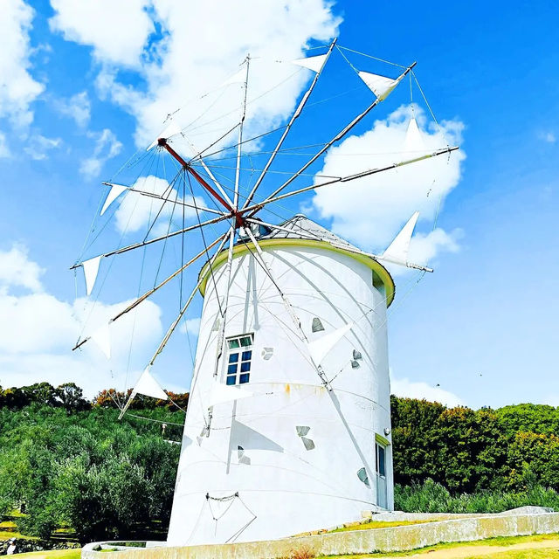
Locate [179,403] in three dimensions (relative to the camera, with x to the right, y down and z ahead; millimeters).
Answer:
(-9697, 11984, 55312)

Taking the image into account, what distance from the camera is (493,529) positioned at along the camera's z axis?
9844 mm

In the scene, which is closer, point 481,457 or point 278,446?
point 278,446

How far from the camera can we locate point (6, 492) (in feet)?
86.3

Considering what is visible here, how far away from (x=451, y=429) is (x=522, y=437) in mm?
4587

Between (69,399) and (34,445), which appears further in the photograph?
(69,399)

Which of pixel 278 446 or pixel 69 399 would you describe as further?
pixel 69 399

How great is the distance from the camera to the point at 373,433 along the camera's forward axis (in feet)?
52.6

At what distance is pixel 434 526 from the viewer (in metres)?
10.0

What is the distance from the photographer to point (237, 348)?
56.0ft

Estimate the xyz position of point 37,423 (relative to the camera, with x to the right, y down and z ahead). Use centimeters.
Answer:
(-1723, 1025, 4069)

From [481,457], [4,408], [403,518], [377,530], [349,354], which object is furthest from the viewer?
[4,408]

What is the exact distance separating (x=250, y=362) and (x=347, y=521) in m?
5.00

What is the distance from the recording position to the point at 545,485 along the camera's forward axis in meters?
34.3

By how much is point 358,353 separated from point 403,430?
22591 millimetres

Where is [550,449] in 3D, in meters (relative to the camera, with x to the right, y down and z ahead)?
(16.95, 10.62, 35.66)

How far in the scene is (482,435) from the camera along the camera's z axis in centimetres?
3706

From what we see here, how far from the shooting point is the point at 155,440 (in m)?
27.7

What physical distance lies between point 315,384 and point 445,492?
16139mm

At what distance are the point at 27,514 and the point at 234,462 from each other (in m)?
13.8

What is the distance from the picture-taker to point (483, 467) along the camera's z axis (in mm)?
35688

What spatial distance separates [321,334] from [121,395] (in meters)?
40.3

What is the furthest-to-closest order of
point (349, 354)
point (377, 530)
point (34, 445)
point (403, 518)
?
point (34, 445)
point (349, 354)
point (403, 518)
point (377, 530)
